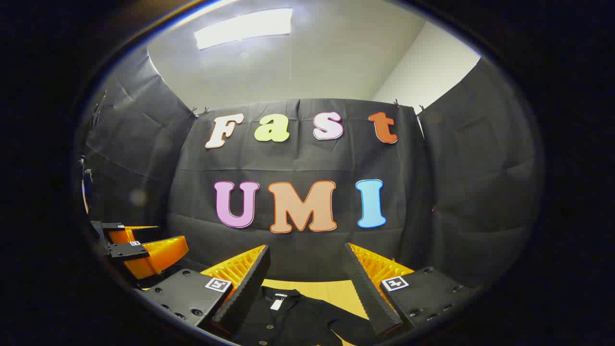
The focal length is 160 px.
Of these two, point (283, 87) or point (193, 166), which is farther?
point (283, 87)

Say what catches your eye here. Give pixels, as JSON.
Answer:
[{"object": "shirt", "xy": [288, 320]}]

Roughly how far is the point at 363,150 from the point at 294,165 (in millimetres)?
430

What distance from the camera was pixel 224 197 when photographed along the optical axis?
83.8 centimetres

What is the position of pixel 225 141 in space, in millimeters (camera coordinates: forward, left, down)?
(942, 537, -361)

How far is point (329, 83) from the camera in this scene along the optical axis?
1823mm

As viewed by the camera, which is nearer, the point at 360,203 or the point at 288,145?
the point at 360,203

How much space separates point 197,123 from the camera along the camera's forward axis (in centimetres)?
98.7

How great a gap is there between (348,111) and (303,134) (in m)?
0.41

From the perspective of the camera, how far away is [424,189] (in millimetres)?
804

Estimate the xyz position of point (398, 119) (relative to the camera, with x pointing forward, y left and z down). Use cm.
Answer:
(94.9, -72.2, -59.1)

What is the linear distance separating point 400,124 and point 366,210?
780 mm

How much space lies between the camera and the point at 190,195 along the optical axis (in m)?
0.83

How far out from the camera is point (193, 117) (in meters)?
0.95

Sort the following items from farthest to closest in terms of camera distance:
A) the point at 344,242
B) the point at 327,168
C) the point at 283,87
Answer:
the point at 283,87
the point at 327,168
the point at 344,242

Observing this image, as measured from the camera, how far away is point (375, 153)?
880 mm

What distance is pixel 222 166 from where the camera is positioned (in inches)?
34.98

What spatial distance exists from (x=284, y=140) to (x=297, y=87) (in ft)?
5.38
